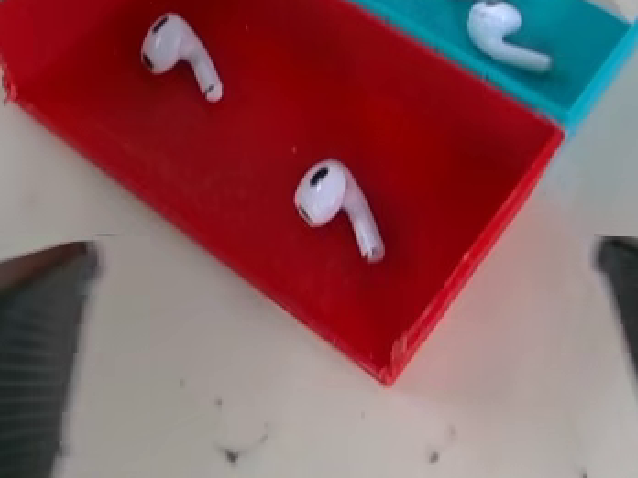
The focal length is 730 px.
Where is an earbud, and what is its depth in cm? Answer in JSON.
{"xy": [169, 43], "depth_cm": 25.6}
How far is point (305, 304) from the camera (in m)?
0.224
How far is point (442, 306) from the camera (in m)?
0.216
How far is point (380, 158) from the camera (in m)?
0.249
